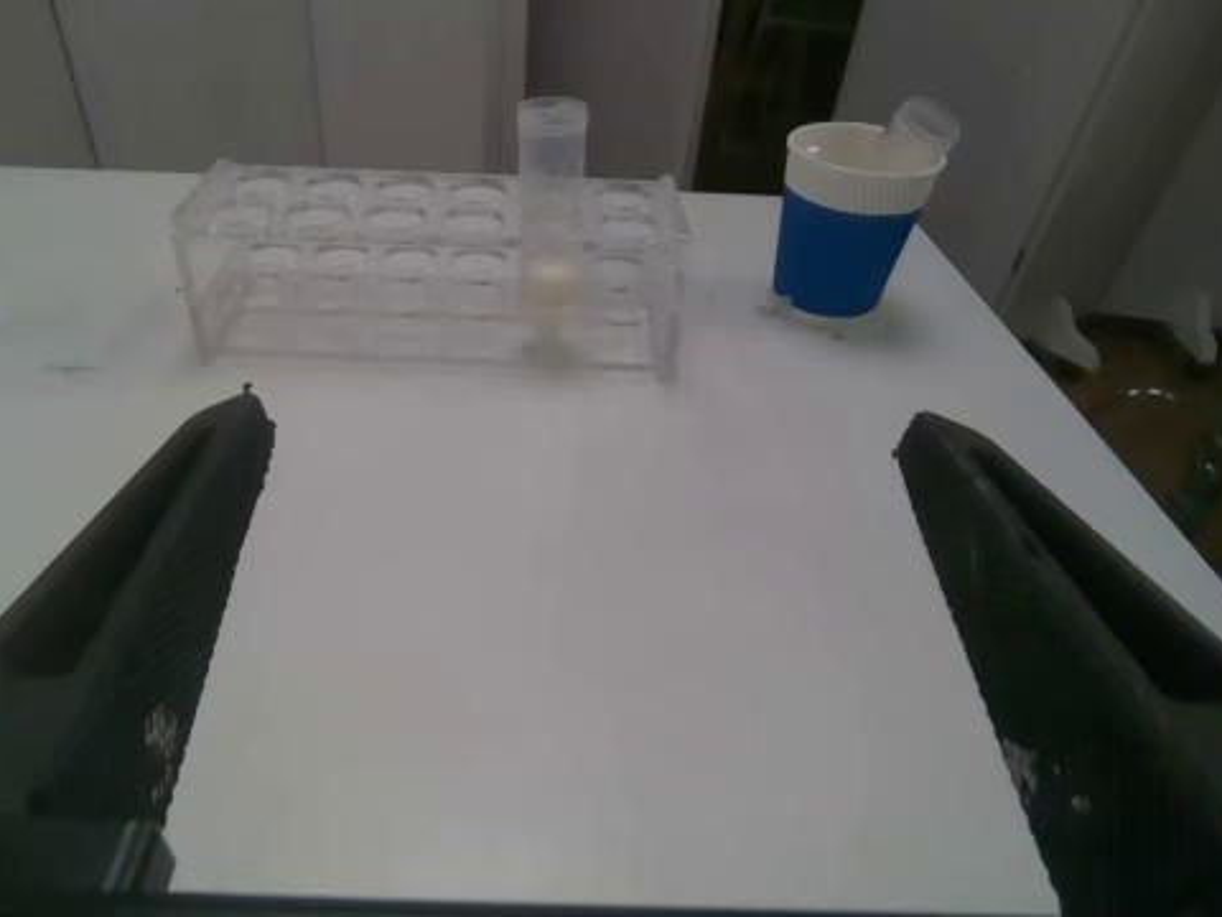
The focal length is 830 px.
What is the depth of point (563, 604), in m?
0.30
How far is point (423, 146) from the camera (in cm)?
117.7
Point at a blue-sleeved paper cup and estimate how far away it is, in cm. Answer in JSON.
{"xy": [854, 192], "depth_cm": 40.1}
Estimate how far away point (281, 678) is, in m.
0.27
